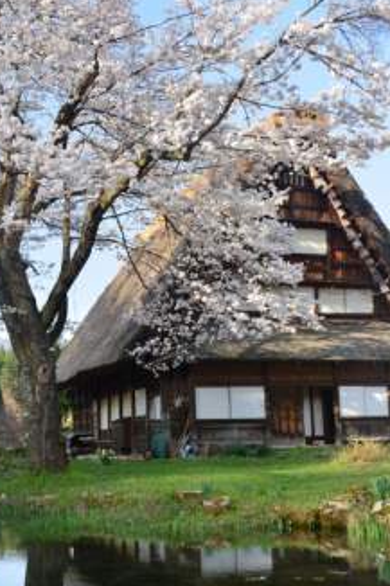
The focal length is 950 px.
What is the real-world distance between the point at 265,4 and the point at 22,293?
19.7 feet

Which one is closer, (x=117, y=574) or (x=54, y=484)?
(x=117, y=574)

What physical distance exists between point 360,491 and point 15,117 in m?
6.89

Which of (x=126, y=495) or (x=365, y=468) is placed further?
(x=365, y=468)

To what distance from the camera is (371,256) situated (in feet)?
95.5

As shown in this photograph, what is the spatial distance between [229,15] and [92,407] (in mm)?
23036

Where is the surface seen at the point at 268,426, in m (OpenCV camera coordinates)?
(2.00, 3.65, 26.07)

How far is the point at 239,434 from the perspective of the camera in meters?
25.8

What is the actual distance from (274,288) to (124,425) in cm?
953

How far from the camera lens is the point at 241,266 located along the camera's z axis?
63.4 ft

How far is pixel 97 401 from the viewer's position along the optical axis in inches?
1359

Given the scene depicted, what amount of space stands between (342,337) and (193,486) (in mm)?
13358

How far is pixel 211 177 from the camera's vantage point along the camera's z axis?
58.9 feet

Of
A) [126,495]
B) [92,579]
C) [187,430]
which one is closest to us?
[92,579]

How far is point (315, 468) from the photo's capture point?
17.7 meters

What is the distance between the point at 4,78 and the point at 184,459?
36.5 feet

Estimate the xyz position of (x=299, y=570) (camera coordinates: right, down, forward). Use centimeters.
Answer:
(94, 253, 871)

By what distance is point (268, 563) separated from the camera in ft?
30.3

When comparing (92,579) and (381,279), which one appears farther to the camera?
(381,279)

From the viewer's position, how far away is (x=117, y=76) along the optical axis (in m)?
15.1

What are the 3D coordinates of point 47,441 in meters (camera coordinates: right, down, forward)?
(-2.54, 2.56, 16.25)

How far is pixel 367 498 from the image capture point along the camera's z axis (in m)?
12.0

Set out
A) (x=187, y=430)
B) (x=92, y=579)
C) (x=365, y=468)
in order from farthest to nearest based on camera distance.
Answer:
(x=187, y=430), (x=365, y=468), (x=92, y=579)
